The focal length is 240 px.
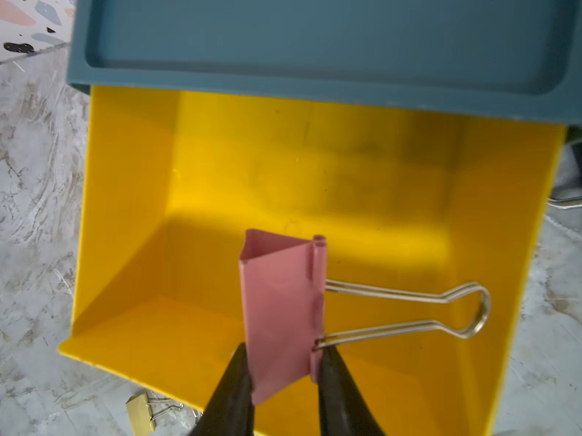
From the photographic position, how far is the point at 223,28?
8.8 cm

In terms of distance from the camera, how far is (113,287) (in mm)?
140

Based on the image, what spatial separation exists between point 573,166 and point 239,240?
33.1cm

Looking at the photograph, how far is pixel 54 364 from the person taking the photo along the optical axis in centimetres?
39.8

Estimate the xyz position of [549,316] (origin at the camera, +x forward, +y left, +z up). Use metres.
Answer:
(0.252, -0.262, -0.093)

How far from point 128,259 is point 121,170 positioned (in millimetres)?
50

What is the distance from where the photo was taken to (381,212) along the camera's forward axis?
0.145 meters

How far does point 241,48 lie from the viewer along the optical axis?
0.284 feet

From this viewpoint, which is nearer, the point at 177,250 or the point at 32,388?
the point at 177,250

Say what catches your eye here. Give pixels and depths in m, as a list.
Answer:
- pink binder clip (280, 302): 0.079 m

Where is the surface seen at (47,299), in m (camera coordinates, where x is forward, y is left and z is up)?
(0.401, 0.406, -0.127)

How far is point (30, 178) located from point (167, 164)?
43.6cm

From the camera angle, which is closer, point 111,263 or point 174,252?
point 111,263

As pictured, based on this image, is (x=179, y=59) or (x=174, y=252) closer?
(x=179, y=59)

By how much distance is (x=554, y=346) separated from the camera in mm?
251

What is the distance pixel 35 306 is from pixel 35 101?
0.324 m

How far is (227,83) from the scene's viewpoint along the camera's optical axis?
0.275ft

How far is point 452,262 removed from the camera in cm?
13.1
